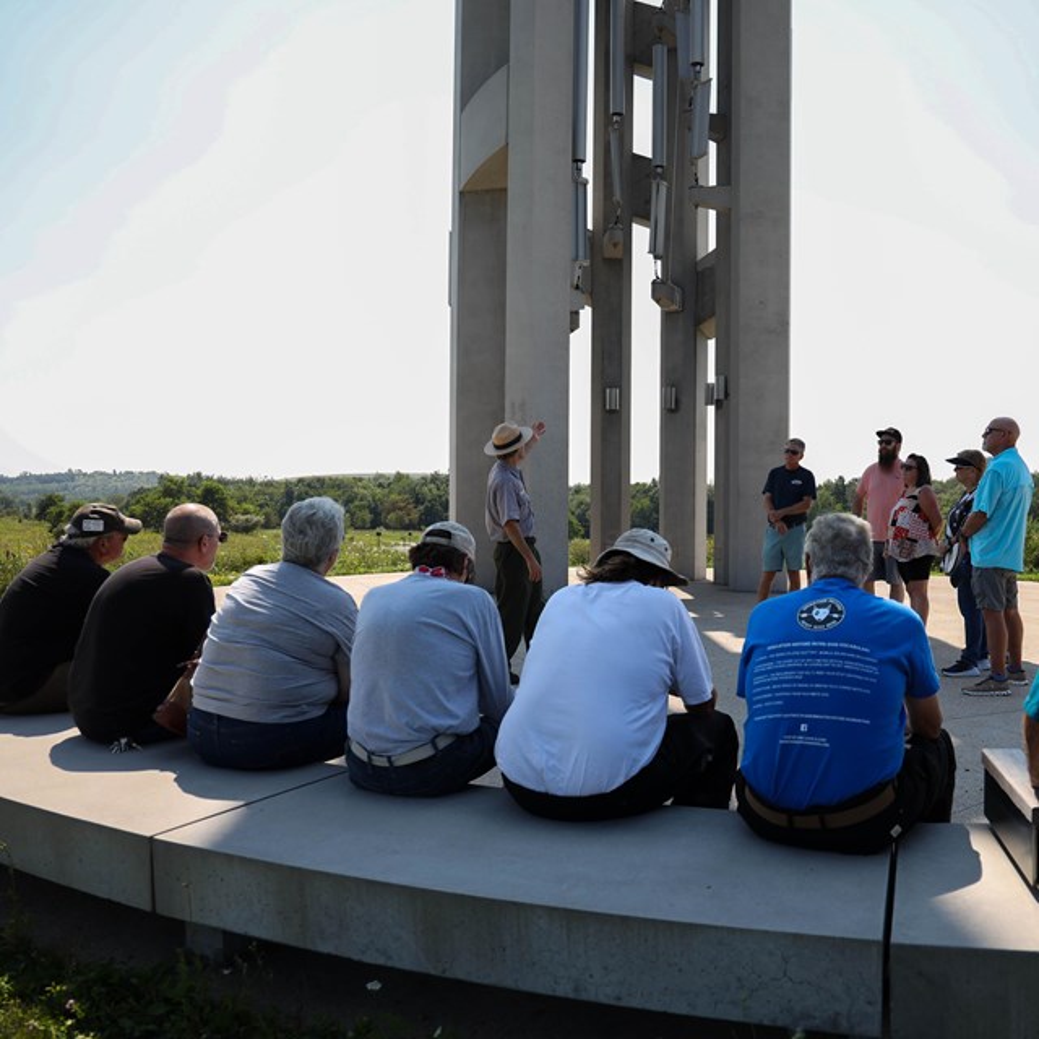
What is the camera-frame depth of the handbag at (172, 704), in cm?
404.9
